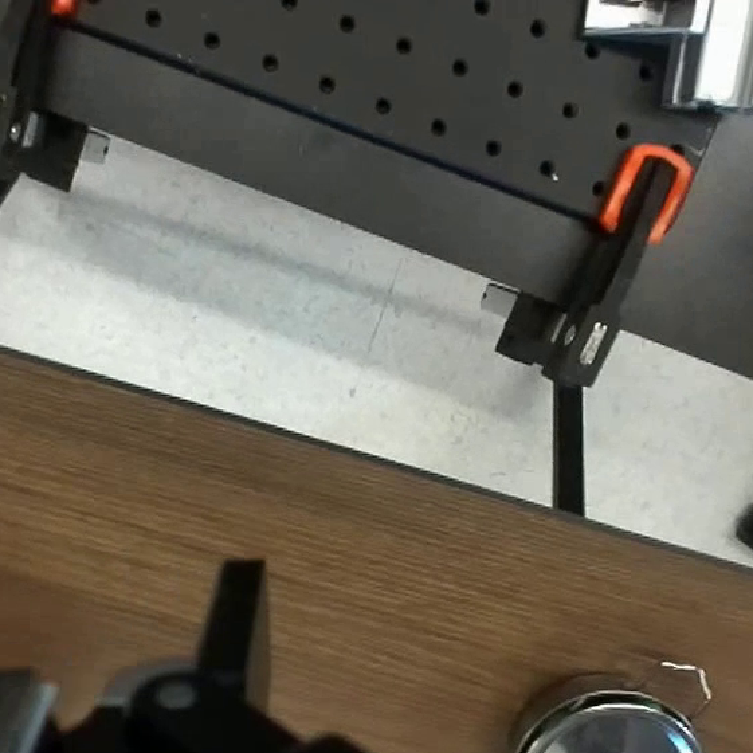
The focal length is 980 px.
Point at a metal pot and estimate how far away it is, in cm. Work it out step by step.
Position in the image: (603, 742)
Edge pixels: (513, 738), (696, 734)
Size in pixels = √((696 - 513)² + (738 - 734)²) = 183 px
True size ≈ 9.5 cm
Depth = focal length × true size / size in pixels = 980 × 9.5 / 183 = 50.9 cm
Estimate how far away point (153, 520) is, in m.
0.50
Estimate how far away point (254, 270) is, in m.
1.19
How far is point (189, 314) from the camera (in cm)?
120.6
